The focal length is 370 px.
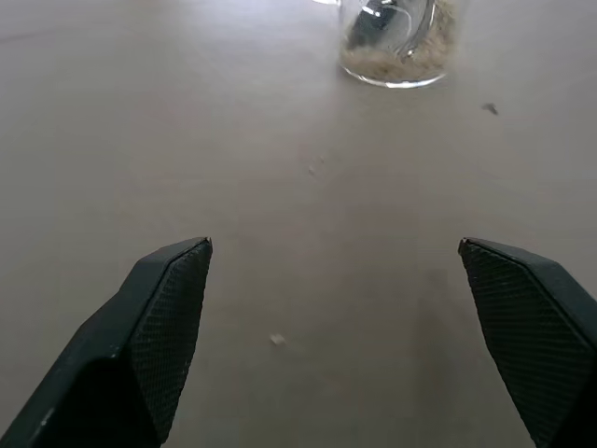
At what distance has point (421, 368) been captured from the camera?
0.088m

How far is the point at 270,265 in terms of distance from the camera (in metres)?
0.113

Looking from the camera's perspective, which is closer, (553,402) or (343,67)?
(553,402)

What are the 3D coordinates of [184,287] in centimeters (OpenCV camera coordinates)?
(-2.5, 1.3, 7.9)

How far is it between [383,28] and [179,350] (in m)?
0.186

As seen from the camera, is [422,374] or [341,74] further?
[341,74]

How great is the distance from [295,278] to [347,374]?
3.2cm

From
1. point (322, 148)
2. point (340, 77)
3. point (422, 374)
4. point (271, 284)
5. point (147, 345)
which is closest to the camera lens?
point (147, 345)

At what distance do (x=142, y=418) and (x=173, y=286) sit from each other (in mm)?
24

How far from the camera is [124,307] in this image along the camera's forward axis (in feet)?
0.205

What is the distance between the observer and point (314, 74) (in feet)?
0.621

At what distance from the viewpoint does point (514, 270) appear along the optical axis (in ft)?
0.250

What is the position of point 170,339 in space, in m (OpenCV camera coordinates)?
(-0.025, 0.022, 0.070)

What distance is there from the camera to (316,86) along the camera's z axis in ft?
0.605

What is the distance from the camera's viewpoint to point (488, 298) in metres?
0.085

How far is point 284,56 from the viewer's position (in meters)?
0.200

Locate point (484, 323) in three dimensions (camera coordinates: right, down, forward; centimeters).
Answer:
(4.3, 2.3, 8.6)

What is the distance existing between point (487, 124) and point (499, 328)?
0.106m

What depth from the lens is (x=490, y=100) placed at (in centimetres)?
16.6

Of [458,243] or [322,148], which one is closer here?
[458,243]

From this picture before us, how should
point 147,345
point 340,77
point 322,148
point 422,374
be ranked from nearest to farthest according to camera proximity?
point 147,345 < point 422,374 < point 322,148 < point 340,77

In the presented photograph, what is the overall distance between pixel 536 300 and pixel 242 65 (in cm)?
17.9
